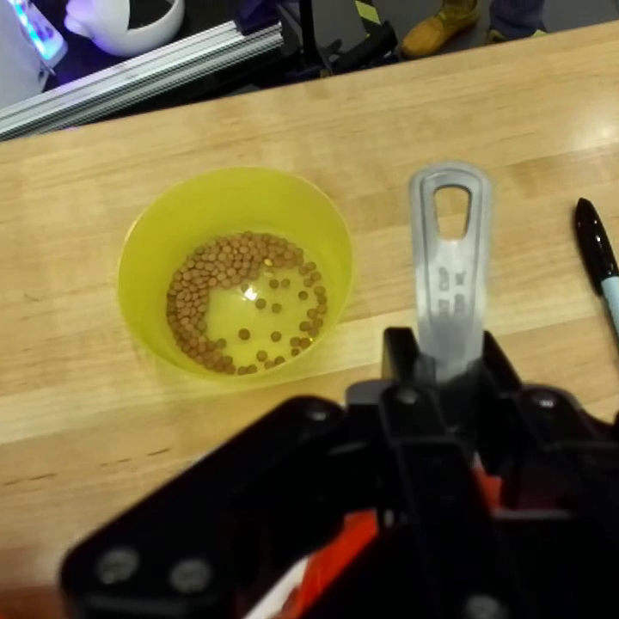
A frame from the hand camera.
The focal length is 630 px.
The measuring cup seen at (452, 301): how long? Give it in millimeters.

51

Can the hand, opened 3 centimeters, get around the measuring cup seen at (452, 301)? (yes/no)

yes

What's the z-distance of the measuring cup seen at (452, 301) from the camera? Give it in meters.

0.148

